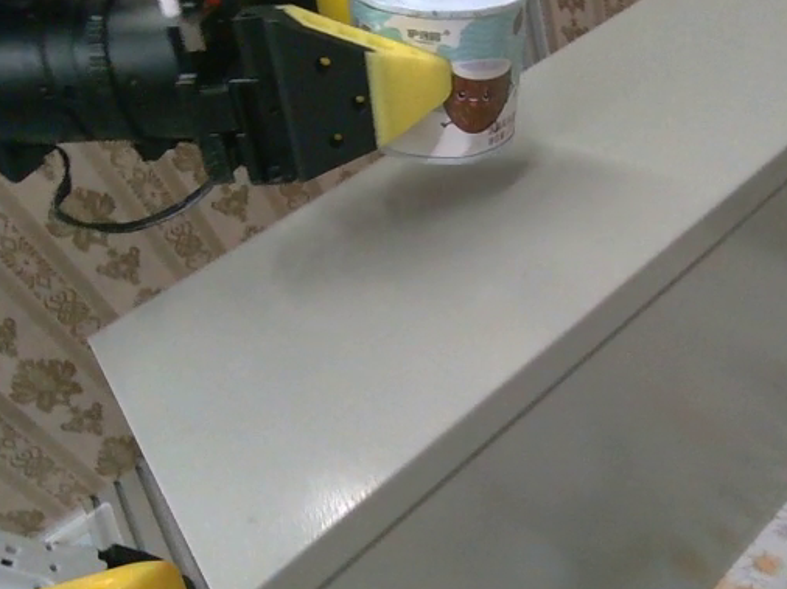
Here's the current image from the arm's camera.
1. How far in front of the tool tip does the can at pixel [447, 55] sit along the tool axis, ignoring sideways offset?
about 19.4 centimetres
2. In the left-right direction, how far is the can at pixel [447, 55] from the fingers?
left by 1.3 centimetres
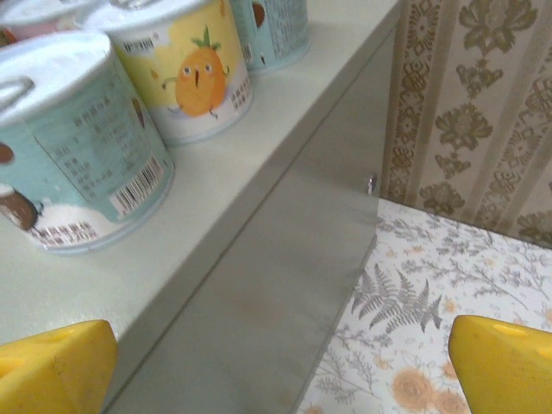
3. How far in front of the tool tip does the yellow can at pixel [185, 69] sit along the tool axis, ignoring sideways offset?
about 9.9 centimetres
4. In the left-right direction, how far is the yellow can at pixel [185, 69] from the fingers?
left by 4.3 centimetres
